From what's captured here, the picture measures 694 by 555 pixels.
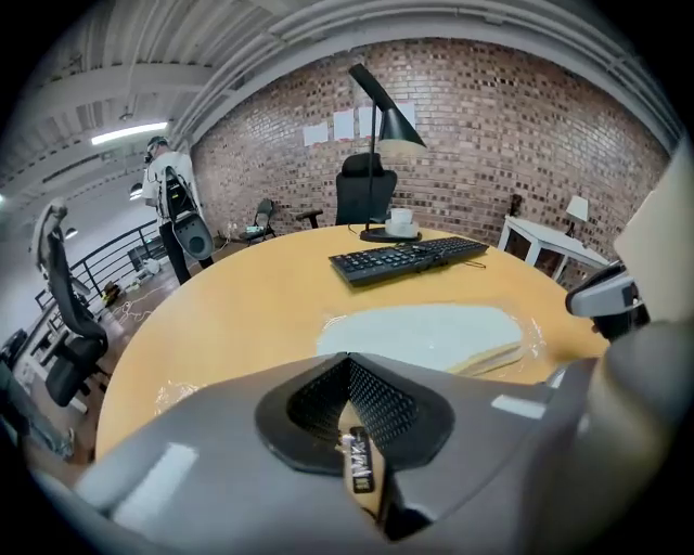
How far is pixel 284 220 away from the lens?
7.245ft

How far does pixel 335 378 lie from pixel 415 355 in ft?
0.332

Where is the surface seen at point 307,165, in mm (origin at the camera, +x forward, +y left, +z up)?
(1653, 446, 1277)

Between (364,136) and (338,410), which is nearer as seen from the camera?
(338,410)

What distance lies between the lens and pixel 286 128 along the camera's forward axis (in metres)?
1.494

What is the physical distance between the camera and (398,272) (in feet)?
0.969

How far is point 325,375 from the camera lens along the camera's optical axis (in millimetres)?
80

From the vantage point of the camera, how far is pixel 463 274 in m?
0.315

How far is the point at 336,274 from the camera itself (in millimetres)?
341

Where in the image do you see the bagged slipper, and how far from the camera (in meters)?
(423,331), 0.176 meters

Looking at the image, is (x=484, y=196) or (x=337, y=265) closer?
(x=337, y=265)

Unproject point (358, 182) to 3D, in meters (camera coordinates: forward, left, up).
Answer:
(1.206, -0.099, 0.748)

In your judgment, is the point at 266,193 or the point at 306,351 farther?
the point at 266,193

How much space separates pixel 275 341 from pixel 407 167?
5.399 ft

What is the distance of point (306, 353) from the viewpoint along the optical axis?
18.3cm

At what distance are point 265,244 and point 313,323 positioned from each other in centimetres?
44.7

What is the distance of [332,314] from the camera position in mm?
240

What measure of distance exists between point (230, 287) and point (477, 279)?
54.2 centimetres
